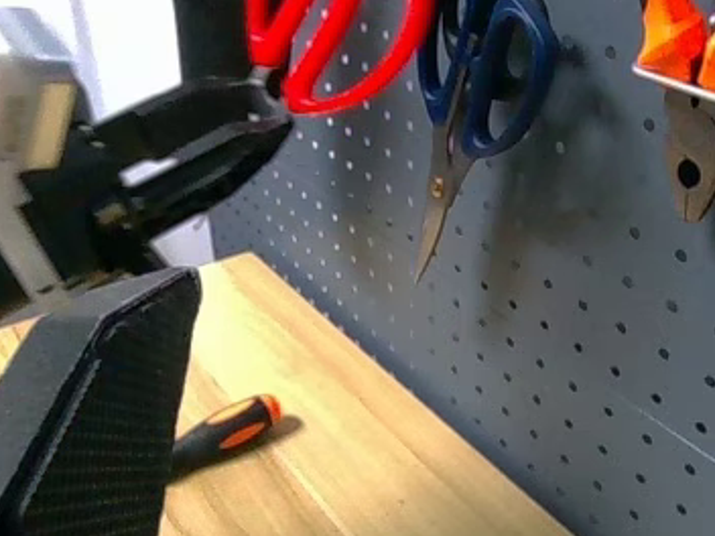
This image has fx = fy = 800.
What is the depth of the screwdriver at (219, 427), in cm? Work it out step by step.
Actual size ≈ 3.0 cm
Edge pixels: (212, 412), (234, 456)
Size in the image = √((234 - 212)² + (456 - 412)²) = 49 px
Distance = focal length × actual size / size in the image = 800 × 3.0 / 49 = 49.0 cm
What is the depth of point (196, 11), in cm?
42.4
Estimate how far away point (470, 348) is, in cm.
48.5
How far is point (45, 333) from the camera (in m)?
0.075
